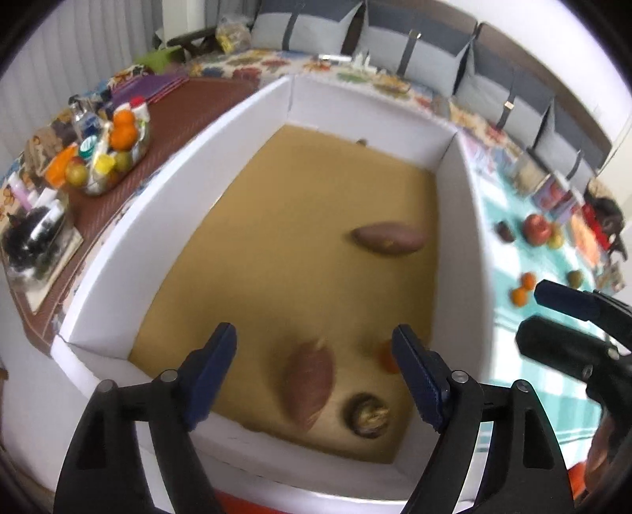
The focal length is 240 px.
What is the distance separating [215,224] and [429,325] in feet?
0.895

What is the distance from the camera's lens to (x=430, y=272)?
11.05 inches

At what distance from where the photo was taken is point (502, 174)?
1.518 feet

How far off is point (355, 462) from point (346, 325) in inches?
5.52

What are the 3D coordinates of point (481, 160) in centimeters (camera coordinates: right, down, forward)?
(37.2, -22.4, 41.0)

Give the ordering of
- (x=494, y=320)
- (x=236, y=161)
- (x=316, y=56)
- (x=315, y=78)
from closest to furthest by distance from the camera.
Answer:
1. (x=494, y=320)
2. (x=236, y=161)
3. (x=315, y=78)
4. (x=316, y=56)

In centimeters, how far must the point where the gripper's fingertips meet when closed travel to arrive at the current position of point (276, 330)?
10.5

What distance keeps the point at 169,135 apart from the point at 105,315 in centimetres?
53.3

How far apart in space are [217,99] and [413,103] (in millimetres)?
708

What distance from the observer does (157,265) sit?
0.210 metres

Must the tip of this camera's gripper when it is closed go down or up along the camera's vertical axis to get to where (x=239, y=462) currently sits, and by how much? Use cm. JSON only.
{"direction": "down", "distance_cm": 8.7}

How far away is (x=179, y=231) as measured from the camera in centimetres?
23.3

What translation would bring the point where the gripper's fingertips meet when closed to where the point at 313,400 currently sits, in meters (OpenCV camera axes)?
(0.001, 0.076, 0.042)

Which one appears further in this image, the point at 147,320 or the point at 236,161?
the point at 236,161

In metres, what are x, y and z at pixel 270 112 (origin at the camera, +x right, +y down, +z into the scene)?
(-0.065, -0.229, 0.322)

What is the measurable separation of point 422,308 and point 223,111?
2.329 ft

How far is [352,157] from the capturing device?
0.366 m

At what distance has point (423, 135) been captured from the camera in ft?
1.105

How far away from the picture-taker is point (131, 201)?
0.913 ft

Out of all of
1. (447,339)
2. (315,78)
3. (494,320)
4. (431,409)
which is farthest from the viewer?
(315,78)

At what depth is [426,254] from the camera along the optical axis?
0.293 metres

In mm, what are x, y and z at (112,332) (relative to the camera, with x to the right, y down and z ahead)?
(-181, 64, 158)

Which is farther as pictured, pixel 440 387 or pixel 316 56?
pixel 316 56

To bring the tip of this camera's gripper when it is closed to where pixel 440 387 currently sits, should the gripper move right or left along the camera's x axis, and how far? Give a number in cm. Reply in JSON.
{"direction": "right", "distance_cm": 4.3}

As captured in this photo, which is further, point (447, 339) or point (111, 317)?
point (447, 339)

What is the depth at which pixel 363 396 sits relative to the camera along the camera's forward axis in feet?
0.667

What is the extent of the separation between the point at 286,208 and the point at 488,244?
0.769 feet
